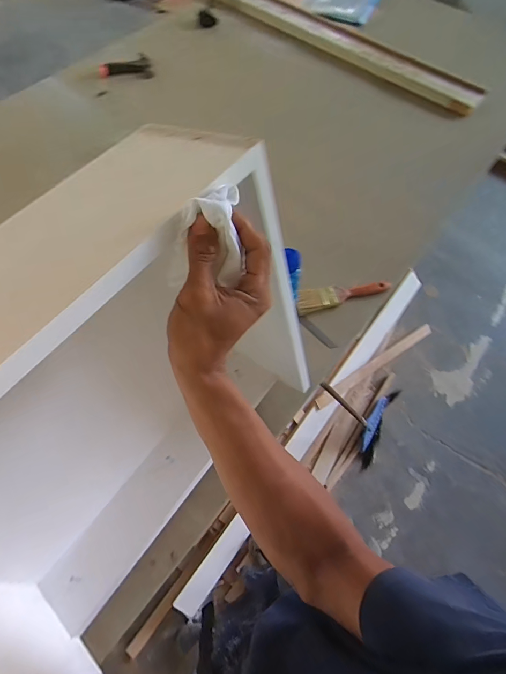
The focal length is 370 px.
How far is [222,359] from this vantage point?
0.309m

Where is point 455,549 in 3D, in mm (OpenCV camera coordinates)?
(670, 706, 1212)

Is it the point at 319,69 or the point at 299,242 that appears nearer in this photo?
the point at 319,69

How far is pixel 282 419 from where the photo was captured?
692 millimetres

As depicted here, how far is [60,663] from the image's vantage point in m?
0.483

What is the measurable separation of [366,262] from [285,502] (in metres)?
1.107

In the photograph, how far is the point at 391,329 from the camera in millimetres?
1608

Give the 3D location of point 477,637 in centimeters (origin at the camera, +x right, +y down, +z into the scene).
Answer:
(14.6, 19.6, 23.8)

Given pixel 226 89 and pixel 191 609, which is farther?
pixel 226 89

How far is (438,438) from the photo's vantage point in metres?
1.390

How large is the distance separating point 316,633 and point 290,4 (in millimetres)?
1771

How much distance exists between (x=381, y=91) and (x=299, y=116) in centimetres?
28.0

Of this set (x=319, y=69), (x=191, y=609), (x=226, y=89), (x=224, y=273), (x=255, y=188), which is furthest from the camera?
(x=226, y=89)

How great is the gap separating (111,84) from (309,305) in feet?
3.048

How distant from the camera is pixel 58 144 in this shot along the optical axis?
109.5 cm

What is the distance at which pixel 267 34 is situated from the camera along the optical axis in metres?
1.278

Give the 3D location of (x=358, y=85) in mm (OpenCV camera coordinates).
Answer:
(352, -836, 1218)

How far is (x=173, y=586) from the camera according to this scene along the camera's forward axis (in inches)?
46.06

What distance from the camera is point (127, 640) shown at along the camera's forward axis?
1113mm

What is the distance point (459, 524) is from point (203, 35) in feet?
6.267

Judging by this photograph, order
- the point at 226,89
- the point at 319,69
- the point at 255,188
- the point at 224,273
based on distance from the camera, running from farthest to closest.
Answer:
the point at 226,89 > the point at 319,69 > the point at 255,188 > the point at 224,273

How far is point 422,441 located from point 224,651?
3.732ft

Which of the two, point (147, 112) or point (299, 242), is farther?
point (299, 242)
